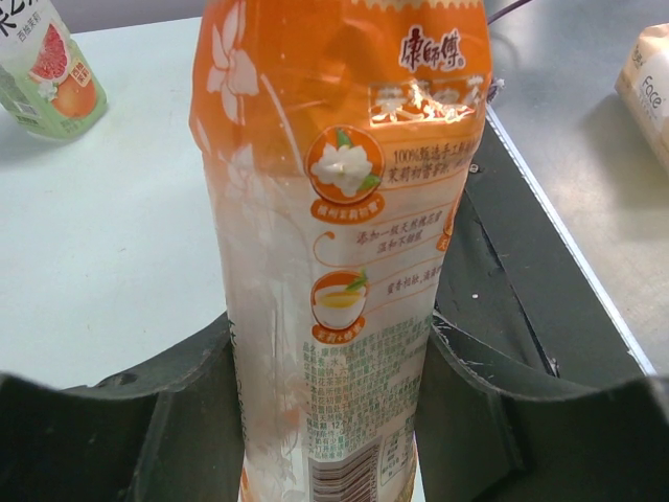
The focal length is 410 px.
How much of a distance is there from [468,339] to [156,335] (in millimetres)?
267

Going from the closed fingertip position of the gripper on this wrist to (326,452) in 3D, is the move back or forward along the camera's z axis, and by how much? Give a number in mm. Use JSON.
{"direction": "back", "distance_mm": 48}

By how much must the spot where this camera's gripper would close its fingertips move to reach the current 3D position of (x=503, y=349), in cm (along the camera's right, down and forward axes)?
(11.8, 4.9, 13.6)

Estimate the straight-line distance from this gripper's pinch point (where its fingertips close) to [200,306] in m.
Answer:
0.198

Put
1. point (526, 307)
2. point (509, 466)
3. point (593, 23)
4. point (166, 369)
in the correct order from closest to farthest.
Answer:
1. point (509, 466)
2. point (166, 369)
3. point (526, 307)
4. point (593, 23)

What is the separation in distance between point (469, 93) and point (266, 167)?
3.9cm

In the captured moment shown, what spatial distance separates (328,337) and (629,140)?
44.3 centimetres

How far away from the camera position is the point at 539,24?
0.516m

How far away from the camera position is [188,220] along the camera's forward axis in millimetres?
363

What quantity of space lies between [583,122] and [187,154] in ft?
1.321

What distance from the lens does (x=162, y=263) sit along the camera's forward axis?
0.338 meters

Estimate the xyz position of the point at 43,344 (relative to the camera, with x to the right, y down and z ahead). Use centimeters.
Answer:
(-22.0, 6.7, 30.2)

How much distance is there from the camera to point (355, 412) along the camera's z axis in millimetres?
97

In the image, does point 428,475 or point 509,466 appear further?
point 428,475

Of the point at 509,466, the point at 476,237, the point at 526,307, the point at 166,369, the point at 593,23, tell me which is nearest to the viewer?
the point at 509,466

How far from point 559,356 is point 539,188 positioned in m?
0.157

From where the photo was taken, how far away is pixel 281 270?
0.079 meters

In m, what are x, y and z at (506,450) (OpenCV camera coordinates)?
(0.024, 0.028, 0.058)

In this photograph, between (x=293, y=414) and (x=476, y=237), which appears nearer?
(x=293, y=414)

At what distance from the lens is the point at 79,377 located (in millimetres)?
288

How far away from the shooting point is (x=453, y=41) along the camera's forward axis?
6.9cm

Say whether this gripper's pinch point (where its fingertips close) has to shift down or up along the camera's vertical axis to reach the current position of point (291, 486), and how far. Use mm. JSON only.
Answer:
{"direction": "down", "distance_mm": 46}

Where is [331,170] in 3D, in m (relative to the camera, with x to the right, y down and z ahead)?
(-0.001, -0.013, 0.066)

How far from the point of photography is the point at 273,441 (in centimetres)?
10.6

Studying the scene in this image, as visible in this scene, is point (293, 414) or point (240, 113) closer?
point (240, 113)

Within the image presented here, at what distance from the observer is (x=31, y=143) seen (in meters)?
0.424
